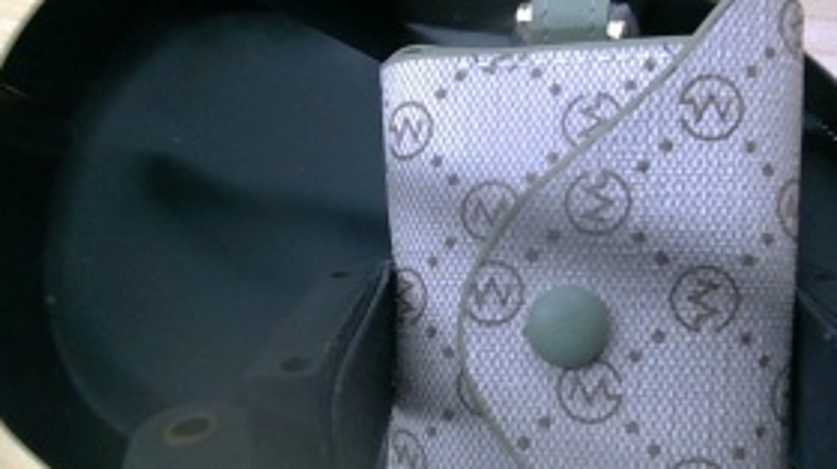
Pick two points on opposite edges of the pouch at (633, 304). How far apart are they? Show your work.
Actual size ≈ 5.1 cm
Opposite edges: (399, 304), (790, 304)
Size in the image = 790 − 399 = 391 px
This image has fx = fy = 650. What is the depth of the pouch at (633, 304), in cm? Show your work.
Distance = focal length × actual size ÷ size in the image = 650 × 5.1 ÷ 391 = 8.5 cm
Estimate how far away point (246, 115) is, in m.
0.20
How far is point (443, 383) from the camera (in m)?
0.09
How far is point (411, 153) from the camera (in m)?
0.09
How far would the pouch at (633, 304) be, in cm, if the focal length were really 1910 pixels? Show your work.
Distance = focal length × actual size ÷ size in the image = 1910 × 5.1 ÷ 391 = 24.9 cm
